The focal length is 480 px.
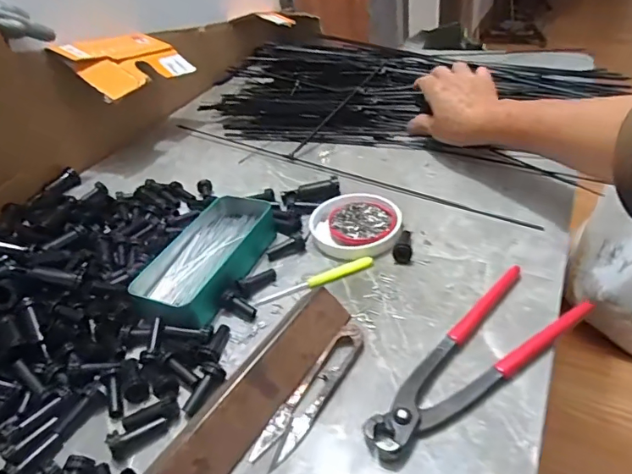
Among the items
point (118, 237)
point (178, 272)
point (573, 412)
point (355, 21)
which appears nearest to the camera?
point (178, 272)

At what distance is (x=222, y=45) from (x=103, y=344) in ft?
2.076

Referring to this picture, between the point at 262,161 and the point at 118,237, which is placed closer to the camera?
the point at 118,237

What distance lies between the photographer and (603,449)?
1.050 meters

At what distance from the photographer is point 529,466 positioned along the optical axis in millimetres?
283

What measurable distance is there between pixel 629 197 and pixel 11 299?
1.631 ft

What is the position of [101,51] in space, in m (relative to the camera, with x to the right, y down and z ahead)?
(-0.288, -0.250, 0.639)

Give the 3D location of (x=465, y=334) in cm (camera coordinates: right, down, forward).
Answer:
(11.1, 7.3, 35.3)

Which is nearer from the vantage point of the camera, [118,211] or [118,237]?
[118,237]

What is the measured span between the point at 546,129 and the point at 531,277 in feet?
0.454

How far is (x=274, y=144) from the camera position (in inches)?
26.27

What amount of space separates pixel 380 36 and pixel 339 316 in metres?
1.537

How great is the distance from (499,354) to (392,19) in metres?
1.537

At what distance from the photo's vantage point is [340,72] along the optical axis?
2.376ft

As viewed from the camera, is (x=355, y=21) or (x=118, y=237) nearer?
(x=118, y=237)

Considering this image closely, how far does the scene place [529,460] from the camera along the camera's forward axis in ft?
0.938

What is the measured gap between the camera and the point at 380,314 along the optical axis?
39.0 cm

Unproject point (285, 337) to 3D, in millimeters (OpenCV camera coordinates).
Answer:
(-22, 74, 352)

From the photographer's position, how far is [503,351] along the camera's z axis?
35.0 cm

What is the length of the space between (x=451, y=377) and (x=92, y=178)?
0.544 meters

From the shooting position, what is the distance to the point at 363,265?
435mm

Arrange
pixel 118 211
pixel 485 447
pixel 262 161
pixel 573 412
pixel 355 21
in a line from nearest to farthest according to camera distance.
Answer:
1. pixel 485 447
2. pixel 118 211
3. pixel 262 161
4. pixel 573 412
5. pixel 355 21

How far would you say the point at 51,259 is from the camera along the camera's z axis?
45.3 centimetres
